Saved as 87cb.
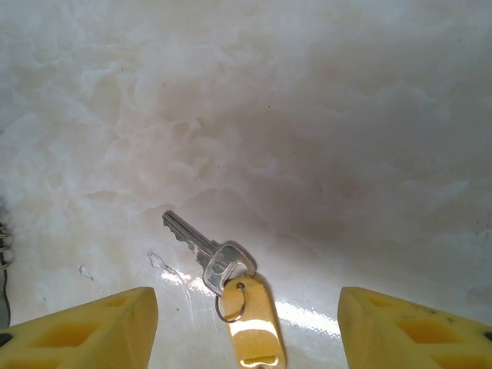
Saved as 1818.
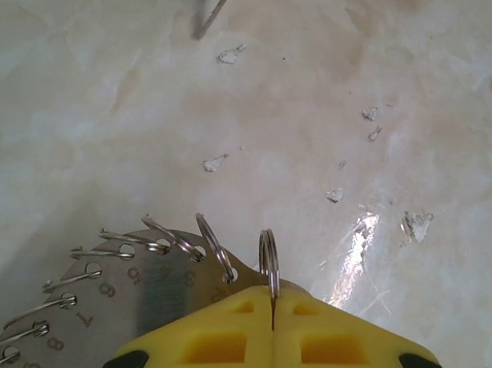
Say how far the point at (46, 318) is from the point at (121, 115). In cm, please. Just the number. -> 7.6
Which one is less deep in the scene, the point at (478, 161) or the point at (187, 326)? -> point at (187, 326)
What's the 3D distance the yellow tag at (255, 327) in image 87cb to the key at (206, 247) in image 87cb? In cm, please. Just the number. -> 4.2
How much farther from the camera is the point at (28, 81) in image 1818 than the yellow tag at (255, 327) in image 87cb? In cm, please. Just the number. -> 2.4
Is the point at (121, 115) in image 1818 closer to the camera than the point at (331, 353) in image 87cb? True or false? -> false
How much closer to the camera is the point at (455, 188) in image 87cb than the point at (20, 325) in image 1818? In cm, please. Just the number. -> 2.9
